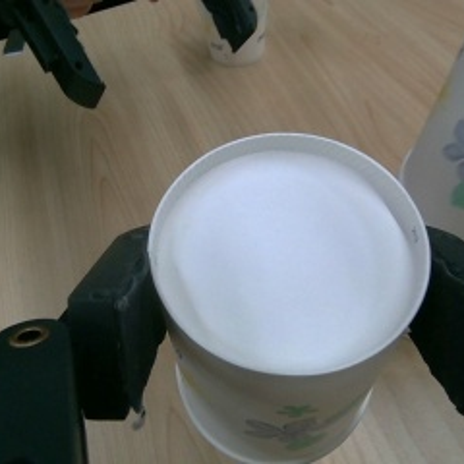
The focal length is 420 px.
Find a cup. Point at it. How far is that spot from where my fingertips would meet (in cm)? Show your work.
Where the fingertips would meet: pixel (281, 256), depth: about 11.2 cm
Cup: pixel (287, 246), depth: about 8.0 cm
Forward = object depth - fingertip depth = 8.0 - 11.2 = -3.2 cm
Right of the fingertips: about -0.1 cm
Down from the fingertips: about -0.4 cm
Distance = sqrt(forward^2 + right^2 + down^2) = sqrt((-3.2)^2 + (-0.1)^2 + (-0.4)^2) = 3.2 cm
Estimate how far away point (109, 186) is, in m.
0.327
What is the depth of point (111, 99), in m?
0.387
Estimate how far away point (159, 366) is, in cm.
24.5
